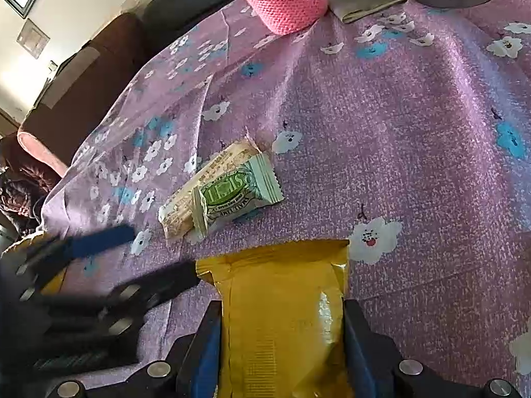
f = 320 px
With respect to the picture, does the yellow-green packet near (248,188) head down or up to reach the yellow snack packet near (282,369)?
down
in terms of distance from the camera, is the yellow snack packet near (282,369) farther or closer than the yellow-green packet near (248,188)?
closer
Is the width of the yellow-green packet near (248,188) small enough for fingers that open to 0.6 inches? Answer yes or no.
No.
